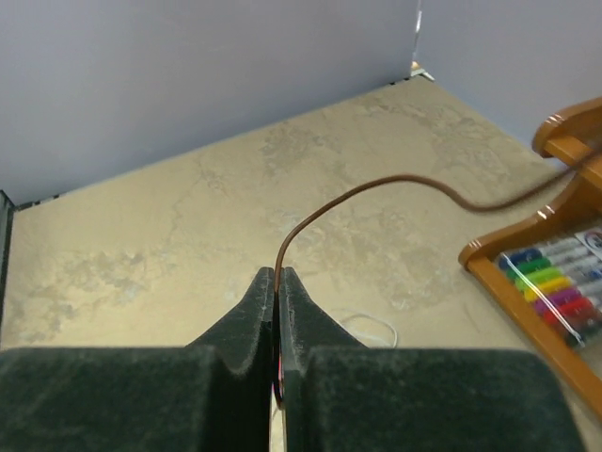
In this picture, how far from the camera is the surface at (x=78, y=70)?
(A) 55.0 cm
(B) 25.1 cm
A

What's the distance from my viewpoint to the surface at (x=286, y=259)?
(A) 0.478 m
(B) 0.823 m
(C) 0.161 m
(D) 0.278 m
A

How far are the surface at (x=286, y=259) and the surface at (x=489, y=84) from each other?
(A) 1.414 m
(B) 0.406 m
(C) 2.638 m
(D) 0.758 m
B

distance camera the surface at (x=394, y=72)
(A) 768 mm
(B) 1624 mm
A

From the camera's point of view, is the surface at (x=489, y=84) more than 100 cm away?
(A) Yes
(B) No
B

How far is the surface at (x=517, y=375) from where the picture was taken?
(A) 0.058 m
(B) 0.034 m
B

